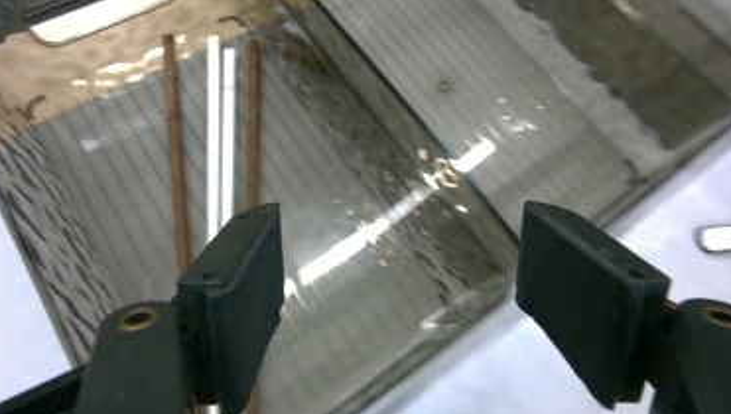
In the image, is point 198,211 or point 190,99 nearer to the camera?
point 198,211

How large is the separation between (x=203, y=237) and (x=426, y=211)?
0.128 meters

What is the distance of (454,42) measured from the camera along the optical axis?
316 mm

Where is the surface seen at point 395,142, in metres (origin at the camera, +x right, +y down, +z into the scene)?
(0.014, -0.031, 0.207)

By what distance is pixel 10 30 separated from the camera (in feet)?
0.749

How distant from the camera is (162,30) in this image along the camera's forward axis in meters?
0.280

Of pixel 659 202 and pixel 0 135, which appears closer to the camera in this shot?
pixel 0 135

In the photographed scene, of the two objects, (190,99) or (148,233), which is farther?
(190,99)

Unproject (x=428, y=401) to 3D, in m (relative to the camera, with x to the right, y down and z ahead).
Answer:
(0.034, 0.103, 0.228)

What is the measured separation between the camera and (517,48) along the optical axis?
0.320 meters

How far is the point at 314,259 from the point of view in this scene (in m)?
0.247

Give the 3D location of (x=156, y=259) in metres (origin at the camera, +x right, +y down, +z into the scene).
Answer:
(-0.117, 0.029, 0.239)

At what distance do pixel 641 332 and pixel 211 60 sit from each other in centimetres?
28.3

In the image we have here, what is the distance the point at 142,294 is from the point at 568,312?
0.220 metres

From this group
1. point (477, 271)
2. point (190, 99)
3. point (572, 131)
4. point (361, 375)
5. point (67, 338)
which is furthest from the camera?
point (572, 131)

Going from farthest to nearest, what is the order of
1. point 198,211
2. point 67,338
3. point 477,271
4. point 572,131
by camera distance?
point 572,131 → point 198,211 → point 477,271 → point 67,338

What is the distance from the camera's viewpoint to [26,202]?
0.187 metres

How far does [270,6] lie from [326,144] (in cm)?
8.7

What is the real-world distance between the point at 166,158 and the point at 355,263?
132 millimetres

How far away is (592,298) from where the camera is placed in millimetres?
76

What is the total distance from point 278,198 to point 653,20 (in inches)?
10.01

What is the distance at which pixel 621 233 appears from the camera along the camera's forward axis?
10.82 inches

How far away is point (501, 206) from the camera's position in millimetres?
271
